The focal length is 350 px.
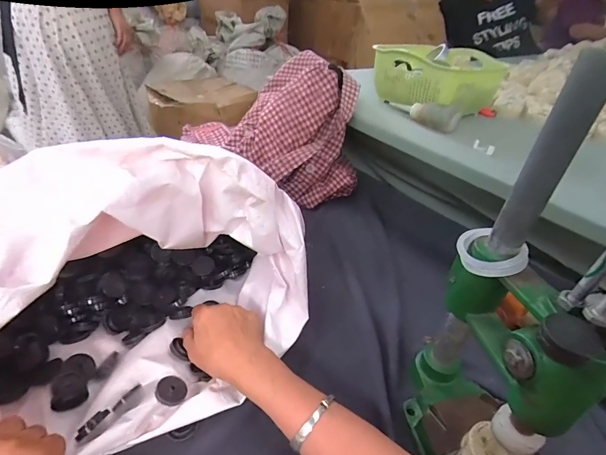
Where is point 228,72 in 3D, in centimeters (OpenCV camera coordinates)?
(-49.9, -103.9, 232.0)

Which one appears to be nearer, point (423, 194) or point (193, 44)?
point (423, 194)

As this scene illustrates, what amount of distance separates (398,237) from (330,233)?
14.3 cm

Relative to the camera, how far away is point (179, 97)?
5.398 ft

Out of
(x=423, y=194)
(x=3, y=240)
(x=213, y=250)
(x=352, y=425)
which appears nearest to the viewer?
(x=3, y=240)

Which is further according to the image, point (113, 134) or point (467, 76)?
point (113, 134)

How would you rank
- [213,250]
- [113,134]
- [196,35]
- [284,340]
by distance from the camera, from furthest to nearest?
[196,35]
[113,134]
[213,250]
[284,340]

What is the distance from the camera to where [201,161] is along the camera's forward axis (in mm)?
393

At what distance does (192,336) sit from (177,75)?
2046mm

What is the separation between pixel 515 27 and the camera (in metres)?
1.718

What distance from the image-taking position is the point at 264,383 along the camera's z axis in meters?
0.343

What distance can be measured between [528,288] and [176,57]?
91.43 inches

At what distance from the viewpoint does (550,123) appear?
249 millimetres

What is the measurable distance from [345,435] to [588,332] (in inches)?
8.56

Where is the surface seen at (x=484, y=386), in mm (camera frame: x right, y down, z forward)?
(223, 195, 424)

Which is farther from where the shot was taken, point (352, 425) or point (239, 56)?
point (239, 56)

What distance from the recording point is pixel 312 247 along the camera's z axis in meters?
0.625

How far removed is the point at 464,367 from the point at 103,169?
46.9 centimetres

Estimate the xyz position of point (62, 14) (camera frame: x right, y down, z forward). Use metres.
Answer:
(-0.712, -0.632, 1.026)

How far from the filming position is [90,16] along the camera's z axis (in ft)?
3.532

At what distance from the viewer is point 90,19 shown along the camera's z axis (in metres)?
1.077

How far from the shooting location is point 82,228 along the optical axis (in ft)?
1.003

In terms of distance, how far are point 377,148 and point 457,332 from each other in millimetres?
565
